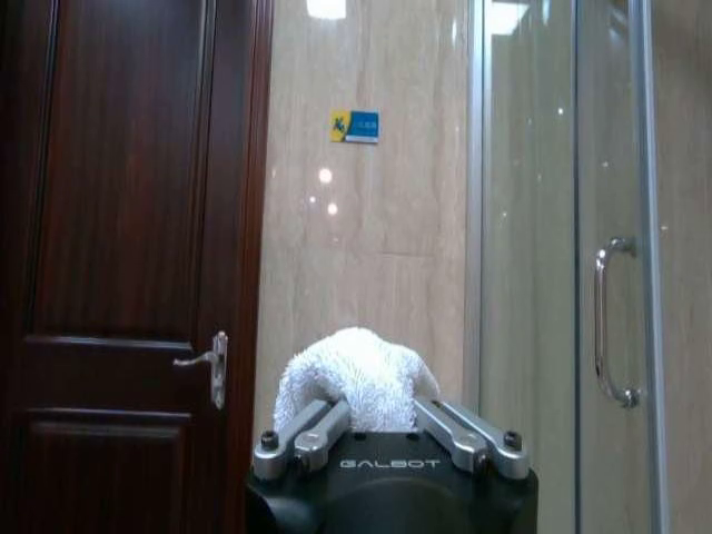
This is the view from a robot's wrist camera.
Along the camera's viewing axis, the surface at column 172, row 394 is 92.1 centimeters out.
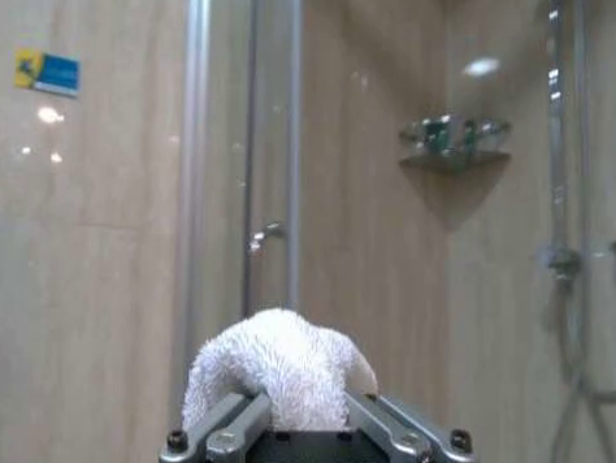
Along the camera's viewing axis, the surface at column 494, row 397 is 115.2 centimeters out.
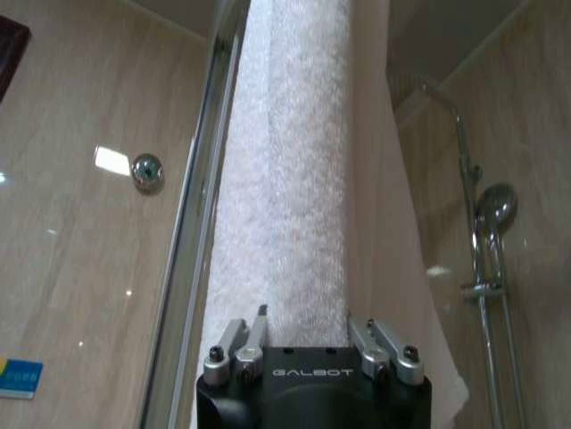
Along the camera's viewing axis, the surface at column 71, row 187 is 80.9 centimeters out.
